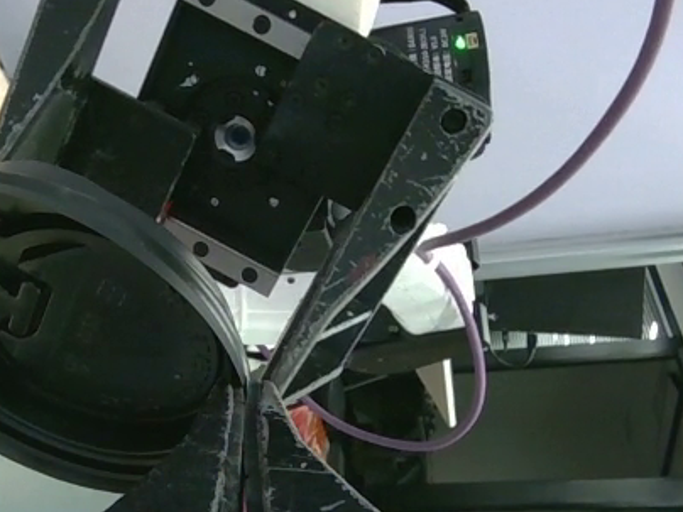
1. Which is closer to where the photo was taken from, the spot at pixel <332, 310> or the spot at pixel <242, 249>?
The spot at pixel <332, 310>
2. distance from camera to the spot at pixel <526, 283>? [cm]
103.9 centimetres
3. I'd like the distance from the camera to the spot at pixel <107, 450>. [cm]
16.1 centimetres
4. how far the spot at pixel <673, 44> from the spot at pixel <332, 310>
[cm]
68.3 centimetres
